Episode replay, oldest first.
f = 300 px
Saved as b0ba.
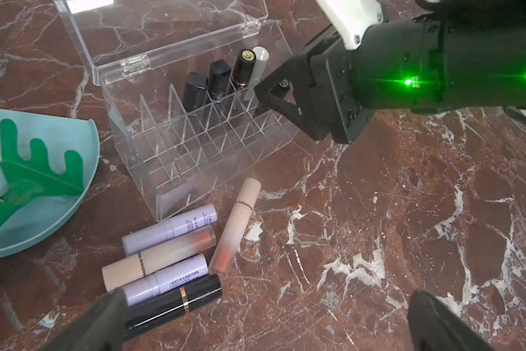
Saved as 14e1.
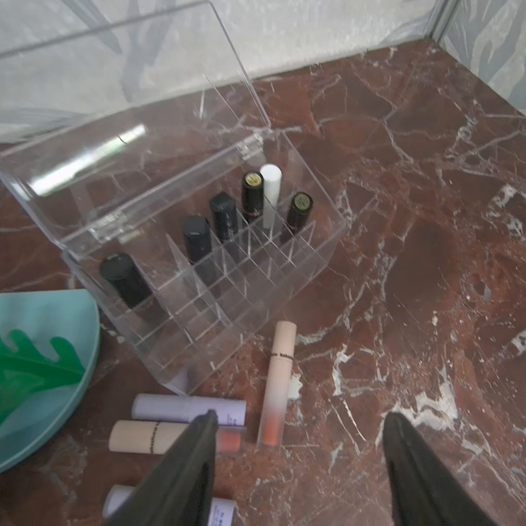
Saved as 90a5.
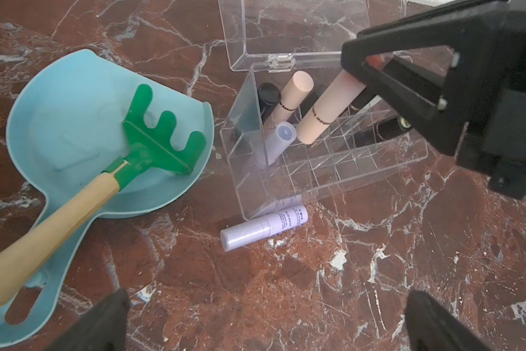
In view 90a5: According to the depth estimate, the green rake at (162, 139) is 25.6 centimetres from the camera.
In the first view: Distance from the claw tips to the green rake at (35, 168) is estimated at 25.2 centimetres.
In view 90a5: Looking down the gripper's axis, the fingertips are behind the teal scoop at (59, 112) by 17.0 centimetres.
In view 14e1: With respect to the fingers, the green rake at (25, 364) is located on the left.
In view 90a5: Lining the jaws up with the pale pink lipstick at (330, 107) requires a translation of 4.6 centimetres right and 0.9 centimetres up.
